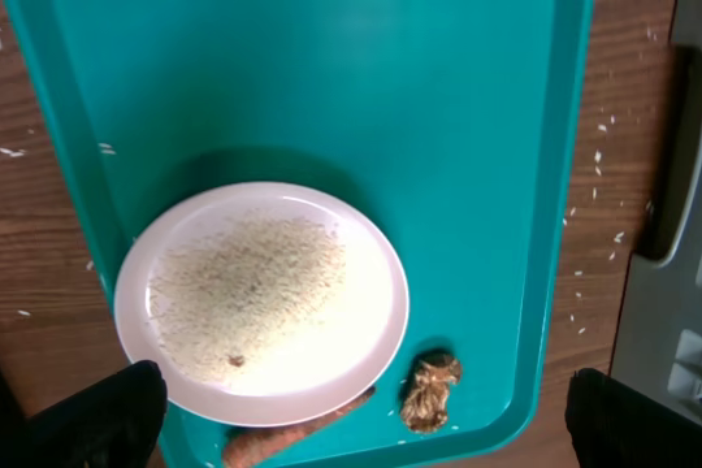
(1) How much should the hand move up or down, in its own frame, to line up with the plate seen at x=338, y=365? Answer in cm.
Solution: down by 15.8 cm
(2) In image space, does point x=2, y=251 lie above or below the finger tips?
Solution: above
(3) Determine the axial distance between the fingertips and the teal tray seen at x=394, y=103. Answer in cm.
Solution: 19.4 cm
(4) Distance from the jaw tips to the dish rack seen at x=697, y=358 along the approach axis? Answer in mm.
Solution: 157 mm
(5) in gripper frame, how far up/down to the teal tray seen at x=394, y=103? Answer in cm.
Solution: up by 3.1 cm
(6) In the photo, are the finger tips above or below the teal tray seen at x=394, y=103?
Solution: below
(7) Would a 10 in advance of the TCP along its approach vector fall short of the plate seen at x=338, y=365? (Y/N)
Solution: N
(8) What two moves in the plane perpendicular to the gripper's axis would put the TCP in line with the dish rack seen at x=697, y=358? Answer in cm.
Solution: right by 23.3 cm, then down by 13.6 cm
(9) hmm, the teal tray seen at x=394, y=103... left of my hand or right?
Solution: right
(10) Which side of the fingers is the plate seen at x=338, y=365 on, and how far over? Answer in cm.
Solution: left by 2.2 cm
